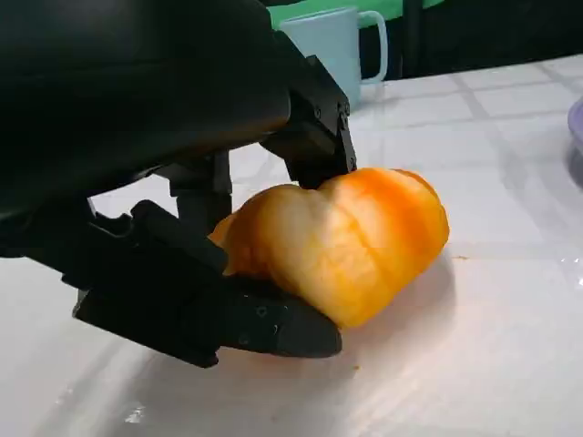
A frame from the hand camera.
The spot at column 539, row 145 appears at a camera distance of 10 in.
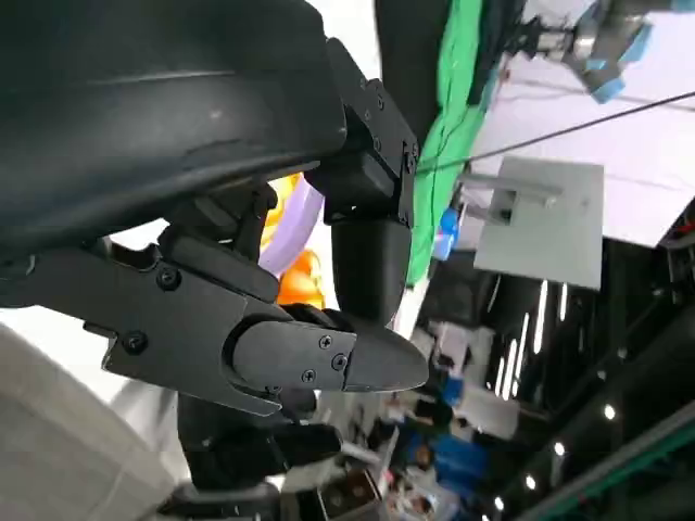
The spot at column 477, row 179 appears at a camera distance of 53 in.
